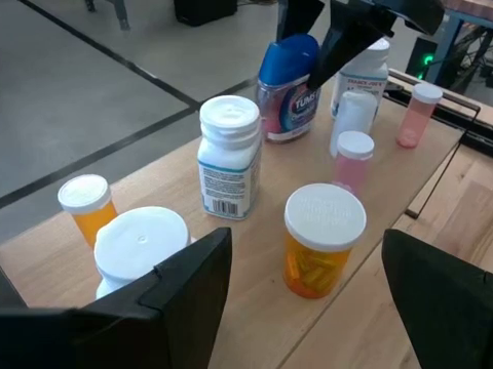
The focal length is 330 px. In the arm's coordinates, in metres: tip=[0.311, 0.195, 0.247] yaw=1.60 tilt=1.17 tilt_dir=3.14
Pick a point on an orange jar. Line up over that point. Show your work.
Orange jar: at (324, 241)
Where the gripper would land: (289, 368)
Error right in the picture ≈ 0.013 m
Error up in the picture ≈ 0.040 m
Picture right, in the arm's axes = (cos(yaw), sin(yaw)) = (cos(1.60), sin(1.60)) = (-0.029, 1.000)
Picture up, in the arm's axes = (-sin(yaw), cos(yaw)) = (-1.000, -0.029)
Move = error right × picture right + error up × picture up = 0.013 × (-0.029, 1.000) + 0.040 × (-1.000, -0.029) = (-0.040, 0.012) m
New position = tip + move = (0.311, 0.195) + (-0.040, 0.012) = (0.271, 0.207) m
Distance to move = √((-0.040)² + 0.012²) = 0.042 m
Lined up before moving (within 0.02 m)? 0.042 ≥ 0.02, so no
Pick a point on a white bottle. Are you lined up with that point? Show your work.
White bottle: at (230, 154)
Where the gripper would land: (289, 368)
Error right in the picture ≈ -0.043 m
Error up in the picture ≈ 0.109 m
Picture right, in the arm's axes = (cos(yaw), sin(yaw)) = (cos(1.60), sin(1.60)) = (-0.029, 1.000)
Picture up, in the arm's axes = (-sin(yaw), cos(yaw)) = (-1.000, -0.029)
Move = error right × picture right + error up × picture up = -0.043 × (-0.029, 1.000) + 0.109 × (-1.000, -0.029) = (-0.108, -0.046) m
New position = tip + move = (0.311, 0.195) + (-0.108, -0.046) = (0.203, 0.149) m
Distance to move = √((-0.108)² + (-0.046)²) = 0.117 m
Lined up (within 0.02 m)? 0.117 ≥ 0.02, so no
